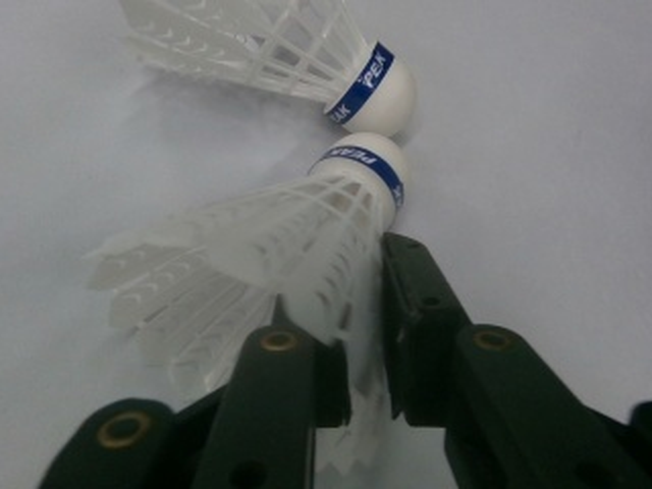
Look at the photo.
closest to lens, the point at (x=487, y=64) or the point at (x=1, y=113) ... The point at (x=1, y=113)
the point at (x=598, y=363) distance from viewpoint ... 13.5cm
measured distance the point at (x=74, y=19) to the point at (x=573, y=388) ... 19.0cm
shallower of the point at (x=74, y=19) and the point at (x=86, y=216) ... The point at (x=86, y=216)
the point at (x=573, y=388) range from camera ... 13.0cm
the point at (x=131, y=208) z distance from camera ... 11.9cm
